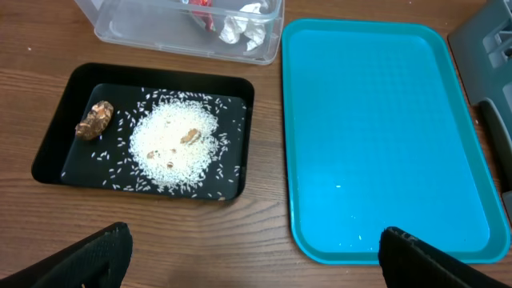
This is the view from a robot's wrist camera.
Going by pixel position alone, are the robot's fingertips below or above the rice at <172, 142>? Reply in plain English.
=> The robot's fingertips appear below the rice at <172, 142> in the picture.
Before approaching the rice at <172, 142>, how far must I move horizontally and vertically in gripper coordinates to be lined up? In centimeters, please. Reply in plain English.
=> To line the gripper up with the rice at <172, 142> in its own frame, it should move 12.3 cm to the left and 9.2 cm down.
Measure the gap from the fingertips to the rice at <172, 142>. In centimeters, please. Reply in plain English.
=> The rice at <172, 142> is located 31.1 cm from the end effector's fingertips.
